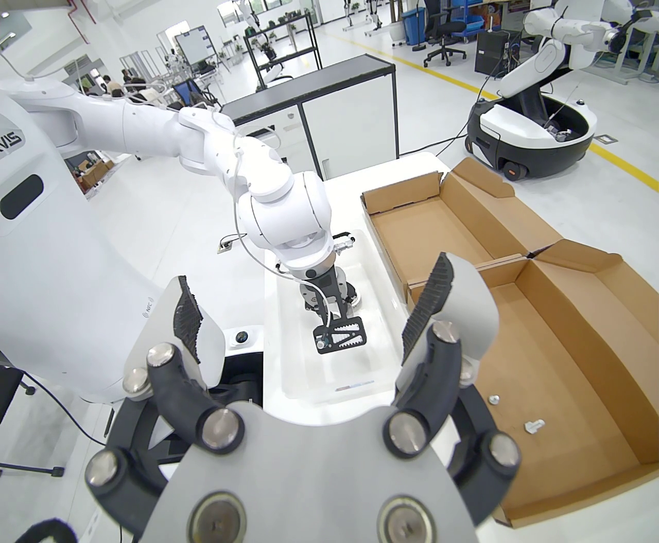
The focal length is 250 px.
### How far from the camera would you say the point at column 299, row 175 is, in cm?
Roughly 29.6 cm.

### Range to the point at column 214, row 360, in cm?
Roughly 52.2 cm.

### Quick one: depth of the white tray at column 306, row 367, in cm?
Roughly 45.5 cm.

